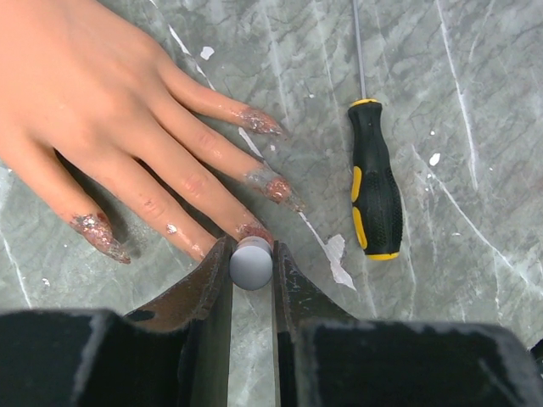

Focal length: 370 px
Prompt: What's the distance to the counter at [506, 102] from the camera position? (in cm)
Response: Around 22.3 cm.

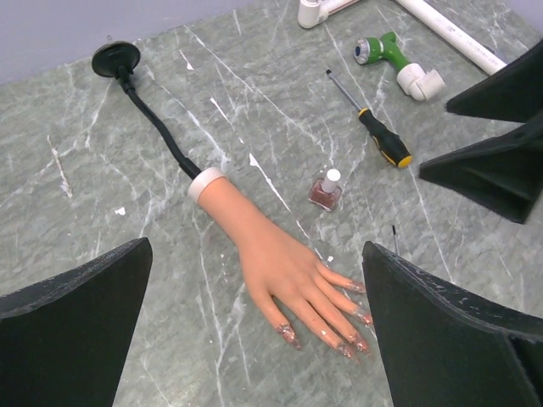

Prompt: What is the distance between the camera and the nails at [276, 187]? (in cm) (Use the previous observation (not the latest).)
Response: Its depth is about 17.9 cm.

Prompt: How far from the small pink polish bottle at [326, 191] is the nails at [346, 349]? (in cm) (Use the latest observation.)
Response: It's about 17.6 cm.

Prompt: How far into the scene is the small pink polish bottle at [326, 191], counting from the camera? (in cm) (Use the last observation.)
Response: 43.5 cm.

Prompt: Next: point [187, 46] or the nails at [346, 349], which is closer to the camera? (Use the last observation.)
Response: The nails at [346, 349] sits closer.

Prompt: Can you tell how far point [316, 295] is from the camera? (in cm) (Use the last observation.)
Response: 39.2 cm.

